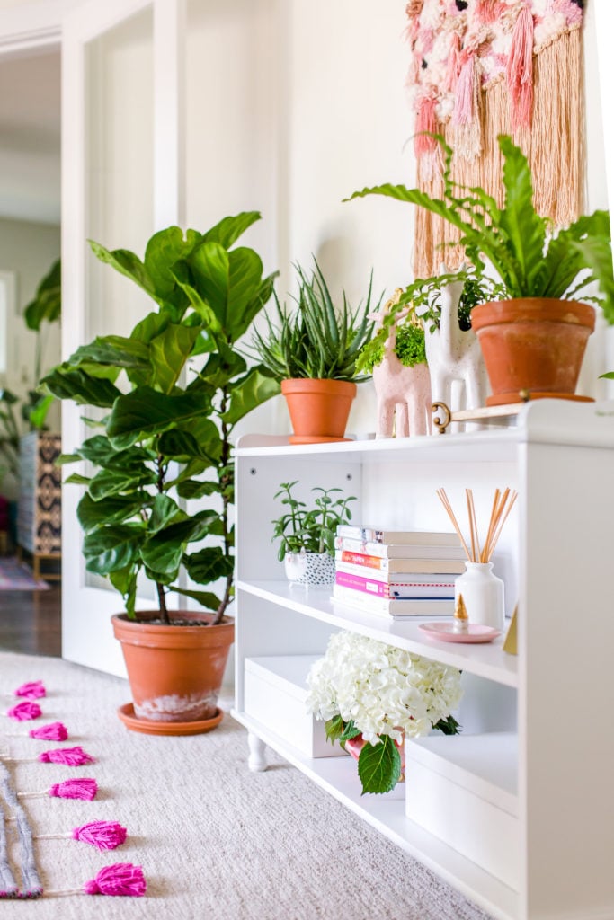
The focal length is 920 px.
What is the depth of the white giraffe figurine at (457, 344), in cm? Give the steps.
Edges: (445, 285), (459, 411)
Real span: about 21.9 cm
Apparent span = sqrt((459 - 445)^2 + (411 - 285)^2) = 127 px
Depth = focal length * real span / apparent span = 920 * 21.9 / 127 = 158.6 cm
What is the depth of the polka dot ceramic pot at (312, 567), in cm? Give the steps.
Edges: (284, 567), (335, 570)
Real span: about 11.2 cm
Apparent span = sqrt((335 - 284)^2 + (570 - 567)^2) = 51 px
Depth = focal length * real span / apparent span = 920 * 11.2 / 51 = 202.0 cm
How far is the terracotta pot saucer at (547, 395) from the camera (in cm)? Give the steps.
Edges: (486, 403), (594, 398)
Real span: about 15.1 cm
Apparent span = sqrt((594 - 486)^2 + (403 - 398)^2) = 108 px
Depth = focal length * real span / apparent span = 920 * 15.1 / 108 = 128.6 cm
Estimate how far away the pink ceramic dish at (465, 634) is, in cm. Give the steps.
Edges: (419, 627), (500, 635)
Real span: about 12.0 cm
Apparent span = sqrt((500 - 419)^2 + (635 - 627)^2) = 81 px
Depth = focal length * real span / apparent span = 920 * 12.0 / 81 = 136.3 cm
